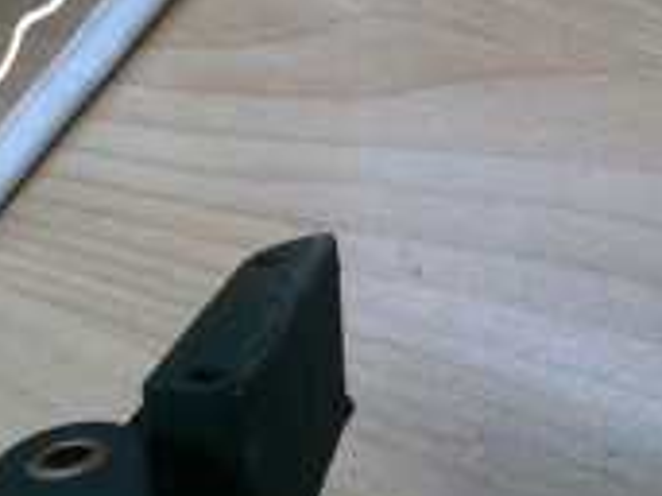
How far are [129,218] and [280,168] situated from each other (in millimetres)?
31

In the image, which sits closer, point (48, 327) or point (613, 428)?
point (613, 428)

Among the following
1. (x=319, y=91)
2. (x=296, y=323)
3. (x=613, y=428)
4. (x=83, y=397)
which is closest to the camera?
(x=296, y=323)

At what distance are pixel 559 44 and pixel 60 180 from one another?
10.5cm

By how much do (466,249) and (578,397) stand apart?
3.4 cm

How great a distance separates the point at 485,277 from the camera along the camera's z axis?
5.60 inches

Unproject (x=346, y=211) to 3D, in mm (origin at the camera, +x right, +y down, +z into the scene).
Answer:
(4, -7, 159)

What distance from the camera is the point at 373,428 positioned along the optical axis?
0.134 metres

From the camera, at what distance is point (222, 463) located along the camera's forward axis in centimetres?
7.4

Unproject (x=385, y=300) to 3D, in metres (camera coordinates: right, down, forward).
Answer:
(0.010, 0.009, 0.146)

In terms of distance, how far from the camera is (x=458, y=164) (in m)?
0.157

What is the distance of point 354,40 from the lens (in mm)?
183

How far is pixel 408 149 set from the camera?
162 mm

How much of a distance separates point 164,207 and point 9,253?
0.031 meters

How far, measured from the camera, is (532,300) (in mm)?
137

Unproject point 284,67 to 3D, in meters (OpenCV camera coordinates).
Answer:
(-0.009, -0.038, 0.184)

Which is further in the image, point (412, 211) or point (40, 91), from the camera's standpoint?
point (40, 91)

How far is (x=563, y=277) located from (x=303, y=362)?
6.3 centimetres

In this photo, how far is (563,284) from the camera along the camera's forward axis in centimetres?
13.7

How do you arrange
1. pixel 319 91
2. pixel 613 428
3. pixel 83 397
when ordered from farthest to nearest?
pixel 319 91
pixel 83 397
pixel 613 428

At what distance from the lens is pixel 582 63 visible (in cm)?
16.2

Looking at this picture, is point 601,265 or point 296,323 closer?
point 296,323
